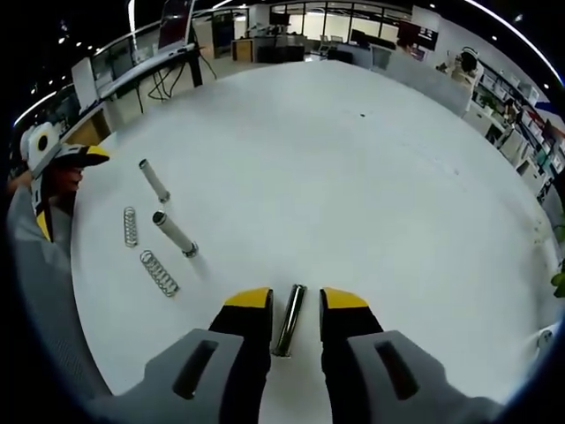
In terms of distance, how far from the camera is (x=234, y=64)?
3844mm

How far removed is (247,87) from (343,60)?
4580 millimetres

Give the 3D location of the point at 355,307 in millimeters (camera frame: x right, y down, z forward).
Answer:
(34, 51, 83)

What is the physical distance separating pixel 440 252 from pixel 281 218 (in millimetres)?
183

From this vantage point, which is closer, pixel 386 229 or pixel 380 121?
pixel 386 229

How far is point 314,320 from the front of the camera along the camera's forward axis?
12.6 centimetres

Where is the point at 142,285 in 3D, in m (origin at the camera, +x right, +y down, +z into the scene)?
(-0.144, 0.075, 0.129)

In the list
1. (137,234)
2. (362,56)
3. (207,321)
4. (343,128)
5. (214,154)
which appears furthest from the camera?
(362,56)

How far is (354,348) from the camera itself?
51 mm

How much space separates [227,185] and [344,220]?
5.21 inches

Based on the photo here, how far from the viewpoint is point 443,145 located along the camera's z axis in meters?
0.301

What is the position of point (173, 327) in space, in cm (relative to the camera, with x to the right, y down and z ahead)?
(-9.9, 10.0, 11.2)

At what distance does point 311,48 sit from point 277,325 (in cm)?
618.5

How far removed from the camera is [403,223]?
7.07 inches

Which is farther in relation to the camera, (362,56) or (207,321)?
(362,56)

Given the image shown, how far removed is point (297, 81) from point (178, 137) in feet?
1.191

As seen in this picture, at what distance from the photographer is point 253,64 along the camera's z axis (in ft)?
12.260

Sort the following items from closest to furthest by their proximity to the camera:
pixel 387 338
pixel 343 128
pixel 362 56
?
pixel 387 338
pixel 343 128
pixel 362 56

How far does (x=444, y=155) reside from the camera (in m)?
0.275

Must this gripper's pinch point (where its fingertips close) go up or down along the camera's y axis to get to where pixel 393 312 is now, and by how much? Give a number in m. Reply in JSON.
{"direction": "down", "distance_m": 0.027}

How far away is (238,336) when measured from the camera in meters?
0.061

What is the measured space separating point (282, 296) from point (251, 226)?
0.234 ft

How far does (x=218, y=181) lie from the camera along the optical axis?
208 mm

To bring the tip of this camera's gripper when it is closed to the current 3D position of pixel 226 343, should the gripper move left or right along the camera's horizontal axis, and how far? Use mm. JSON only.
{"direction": "left", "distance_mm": 28}

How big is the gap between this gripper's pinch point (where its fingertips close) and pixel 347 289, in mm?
47

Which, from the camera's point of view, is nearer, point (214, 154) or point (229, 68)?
point (214, 154)

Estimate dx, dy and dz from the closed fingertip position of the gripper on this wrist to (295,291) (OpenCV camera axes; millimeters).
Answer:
(0, 1, 6)
